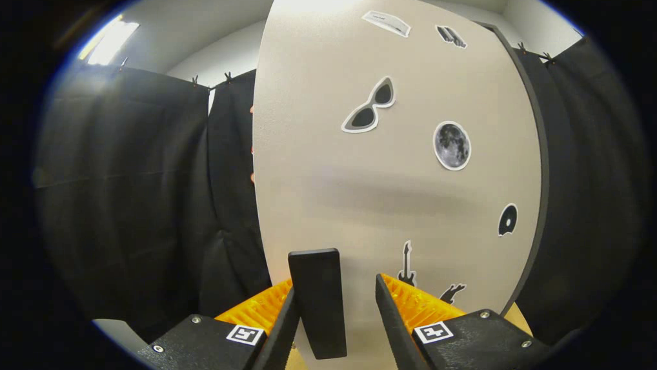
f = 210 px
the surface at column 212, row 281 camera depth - 827 mm.
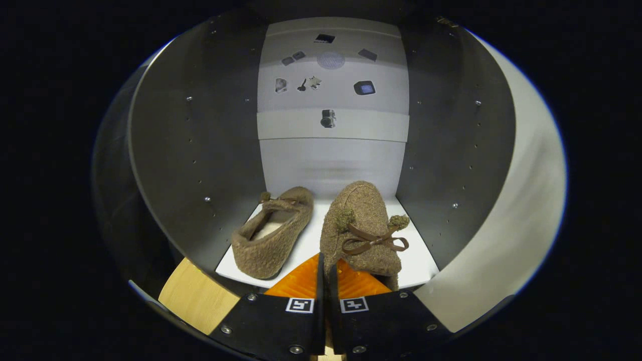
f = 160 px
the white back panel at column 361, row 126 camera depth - 322 mm.
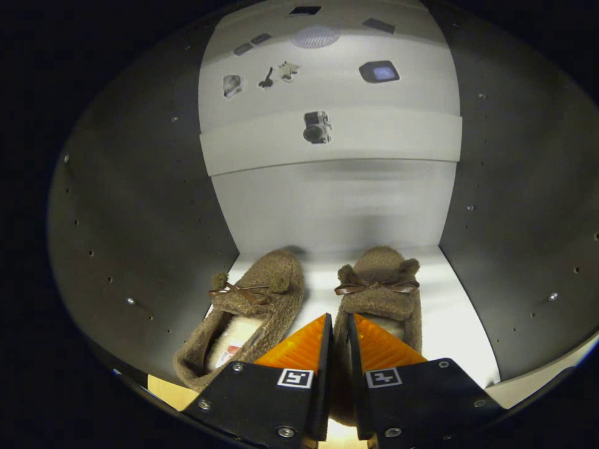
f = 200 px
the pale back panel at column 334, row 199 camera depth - 258 mm.
